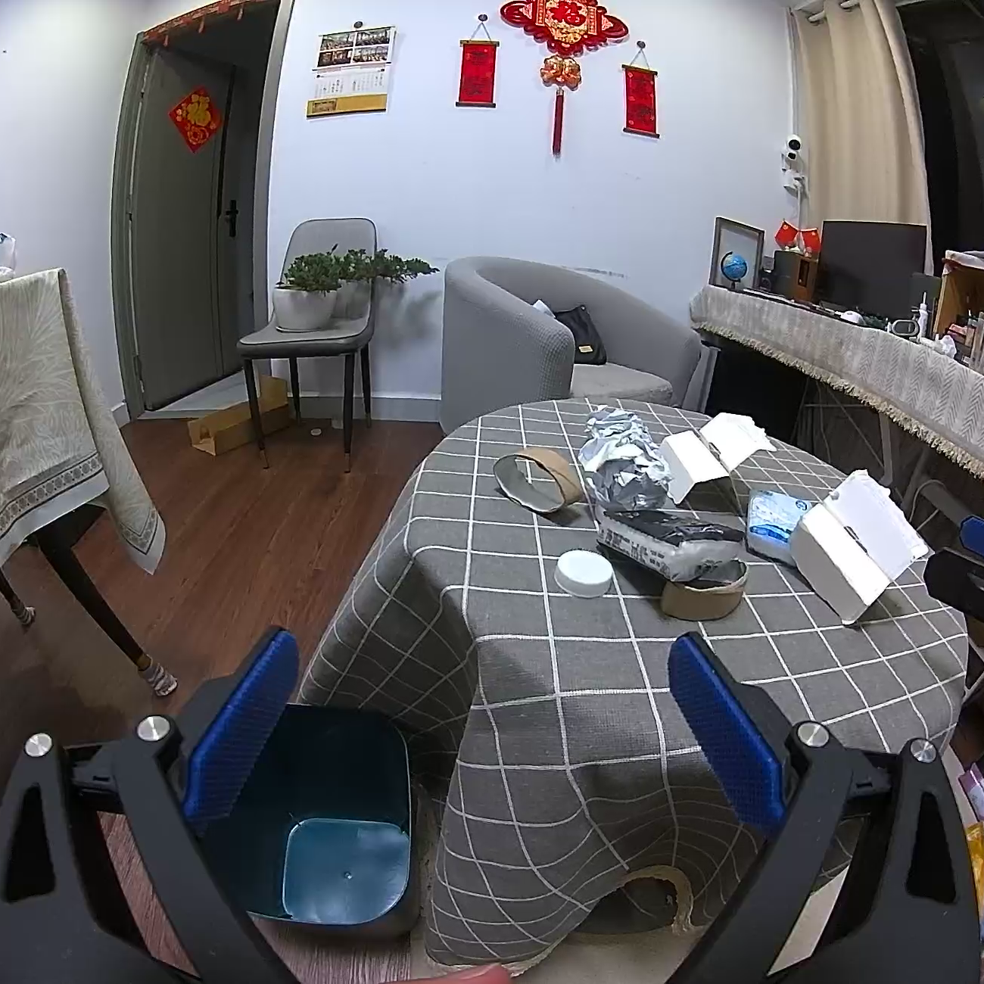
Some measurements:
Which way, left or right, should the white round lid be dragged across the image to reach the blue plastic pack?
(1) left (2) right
(2) right
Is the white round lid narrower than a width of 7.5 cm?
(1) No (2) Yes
(2) Yes
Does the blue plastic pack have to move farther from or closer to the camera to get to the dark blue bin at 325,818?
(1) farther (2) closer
(1) farther
